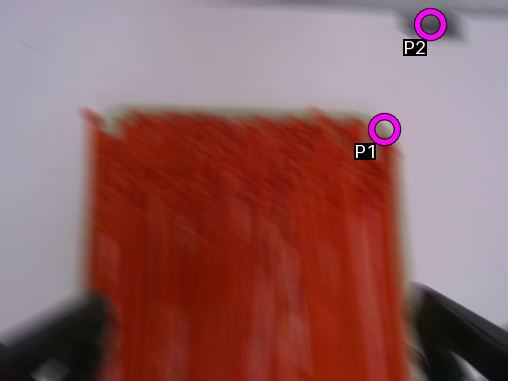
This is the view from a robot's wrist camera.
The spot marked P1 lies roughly 23.8cm from the fingertips.
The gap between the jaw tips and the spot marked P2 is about 37.7cm.
